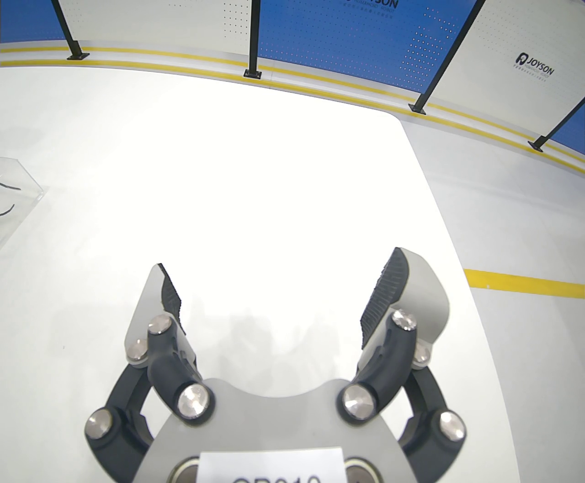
| the point at 474,243 depth from viewpoint | 1213 millimetres. |
| closer to camera (the point at 399,35 vs the point at 117,410) | The point at 117,410. |
| the point at 251,267 depth (from camera) | 215 millimetres. |
| camera-nearest of the point at 231,231 and the point at 379,49 | The point at 231,231. |
